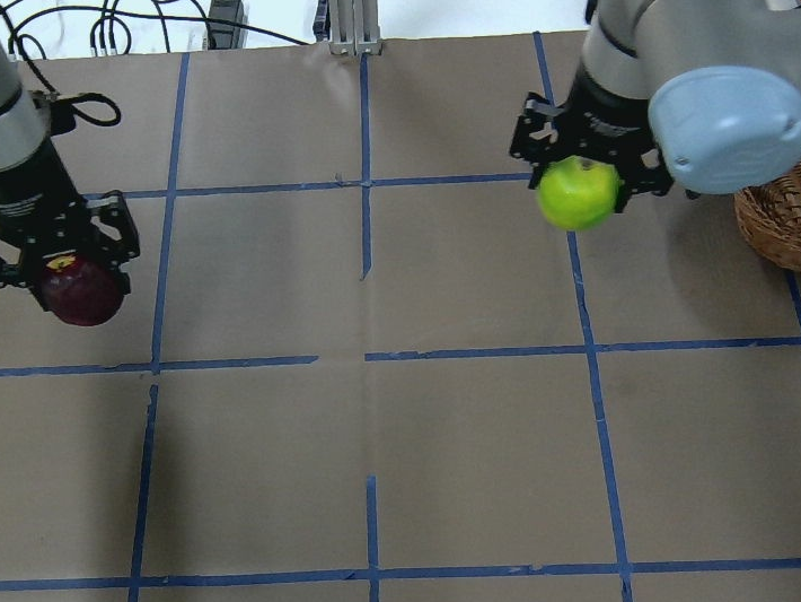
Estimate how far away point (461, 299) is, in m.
0.907
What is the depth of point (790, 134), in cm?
41.8
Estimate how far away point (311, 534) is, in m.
0.804
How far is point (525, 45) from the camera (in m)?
0.527
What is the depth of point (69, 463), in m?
0.853
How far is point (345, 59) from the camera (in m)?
1.053
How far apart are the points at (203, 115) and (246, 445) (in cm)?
46.9
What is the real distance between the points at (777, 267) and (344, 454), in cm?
53.6
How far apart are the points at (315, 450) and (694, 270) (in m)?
0.480
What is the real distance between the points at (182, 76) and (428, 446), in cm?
62.3
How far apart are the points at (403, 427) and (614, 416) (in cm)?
22.5
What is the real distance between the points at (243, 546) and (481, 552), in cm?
24.1
